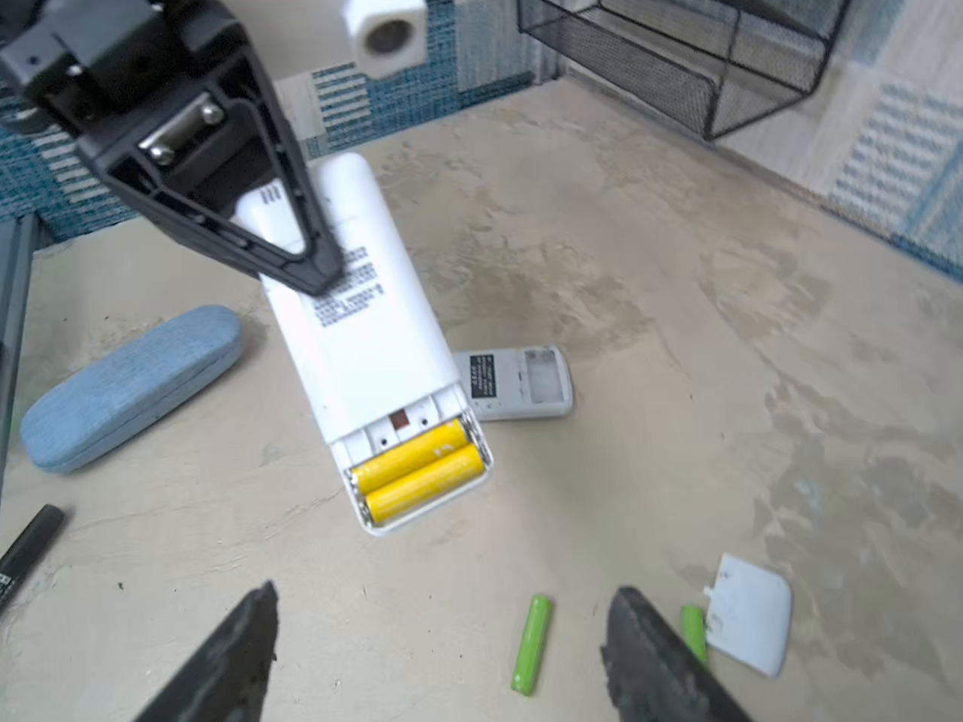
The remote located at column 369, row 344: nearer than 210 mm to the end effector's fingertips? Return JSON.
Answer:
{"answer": true}
